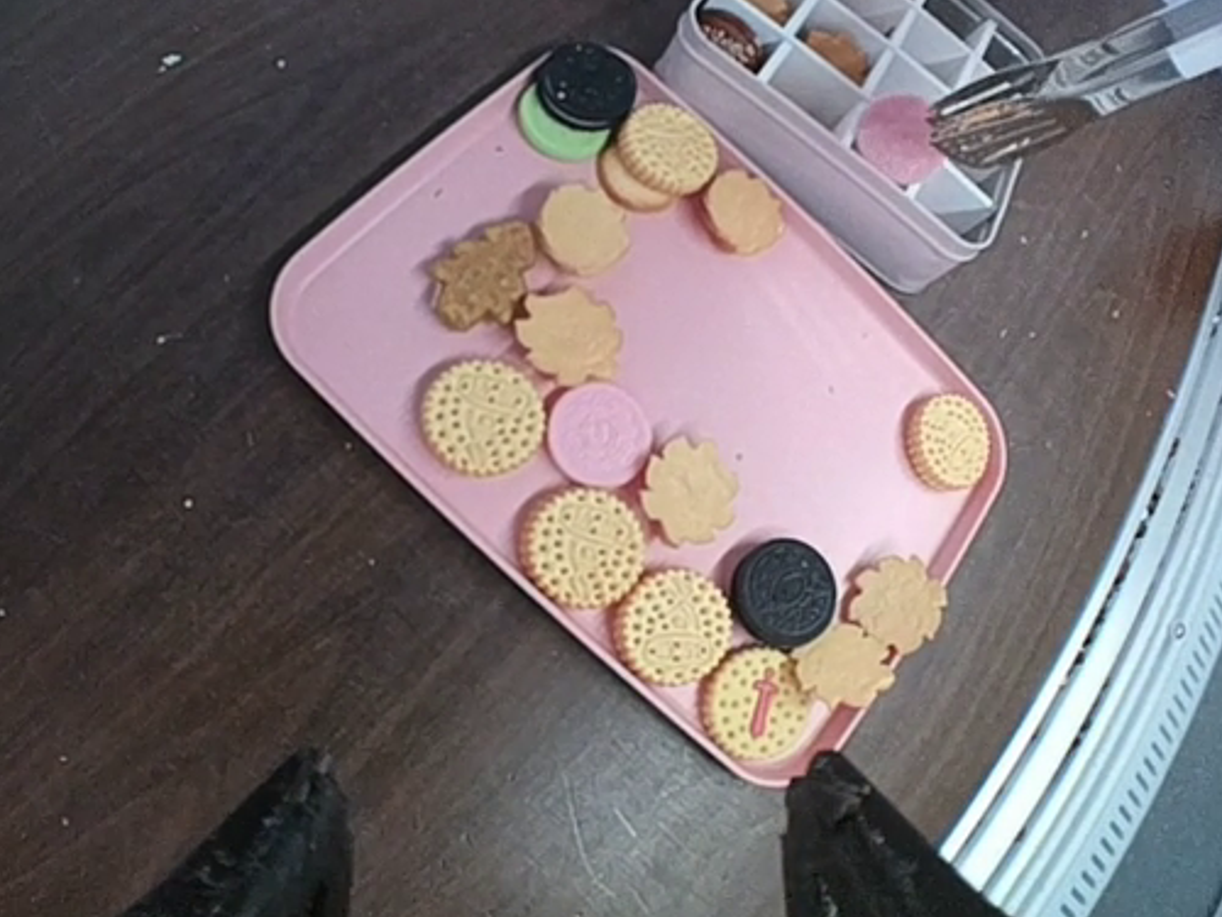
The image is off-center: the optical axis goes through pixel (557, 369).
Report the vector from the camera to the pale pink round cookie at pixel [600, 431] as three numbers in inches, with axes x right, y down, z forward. (0.6, 1.0, 13.1)
